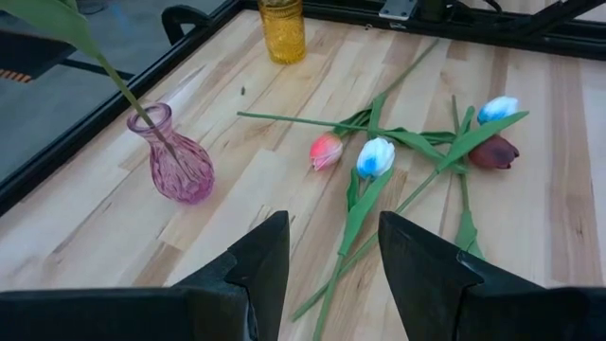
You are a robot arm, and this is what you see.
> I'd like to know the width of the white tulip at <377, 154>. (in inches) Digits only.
1.4
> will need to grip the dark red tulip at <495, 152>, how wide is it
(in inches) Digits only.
1.4
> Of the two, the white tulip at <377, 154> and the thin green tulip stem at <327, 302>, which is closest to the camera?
thin green tulip stem
